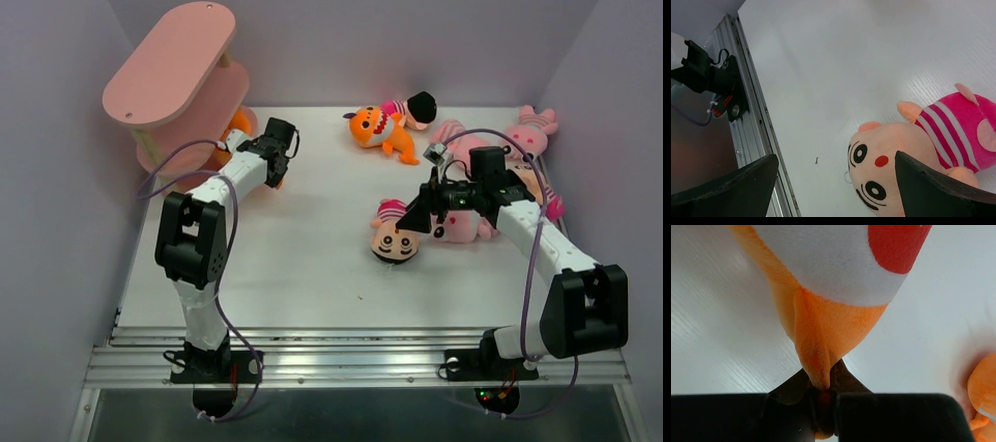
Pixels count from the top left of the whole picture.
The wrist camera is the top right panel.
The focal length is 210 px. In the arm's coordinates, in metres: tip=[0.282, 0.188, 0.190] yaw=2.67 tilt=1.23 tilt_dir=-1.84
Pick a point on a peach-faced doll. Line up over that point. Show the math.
Peach-faced doll: pixel (882, 171)
Going straight down, the gripper lands at: (875, 168)
Error right in the image ≈ 0.007 m
Error up in the image ≈ -0.004 m
Image right, in the arm's axes = (cos(yaw), sin(yaw)) = (cos(2.67), sin(2.67)) = (-0.891, 0.454)
Image up, in the arm's axes = (-sin(yaw), cos(yaw)) = (-0.454, -0.891)
Move = error right × image right + error up × image up = 0.007 × (-0.891, 0.454) + (-0.004) × (-0.454, -0.891) = (-0.004, 0.007) m
New position = tip + move = (0.282, 0.188) + (-0.004, 0.007) = (0.278, 0.195) m
Distance to move = √((-0.004)² + 0.007²) = 0.008 m
Lined up before moving (within 0.02 m)? 0.008 < 0.02, so yes
